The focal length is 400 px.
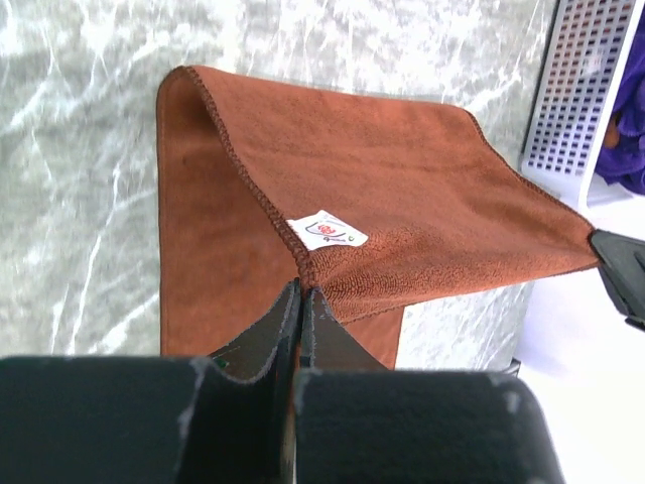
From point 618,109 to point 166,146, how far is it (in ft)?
1.726

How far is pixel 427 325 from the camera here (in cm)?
54.6

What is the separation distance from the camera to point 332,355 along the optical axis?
0.082 meters

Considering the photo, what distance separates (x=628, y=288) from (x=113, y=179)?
0.395 meters

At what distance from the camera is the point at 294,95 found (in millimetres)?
296

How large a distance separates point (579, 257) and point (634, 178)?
1.237 feet

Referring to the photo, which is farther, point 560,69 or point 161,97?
point 560,69

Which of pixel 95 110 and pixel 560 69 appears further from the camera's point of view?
pixel 560 69

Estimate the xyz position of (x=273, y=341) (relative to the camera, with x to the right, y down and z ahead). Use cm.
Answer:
(-1.1, 2.2, 8.9)

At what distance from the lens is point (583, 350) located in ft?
2.335

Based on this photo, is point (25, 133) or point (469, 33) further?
point (469, 33)

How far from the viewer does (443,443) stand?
0.030 meters

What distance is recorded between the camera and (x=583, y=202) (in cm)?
47.8

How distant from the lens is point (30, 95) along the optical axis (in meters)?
0.213

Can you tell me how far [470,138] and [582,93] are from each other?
21.1 cm

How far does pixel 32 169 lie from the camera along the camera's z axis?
22.4 centimetres

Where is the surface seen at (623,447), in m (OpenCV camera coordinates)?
(0.531, 0.356, 0.686)
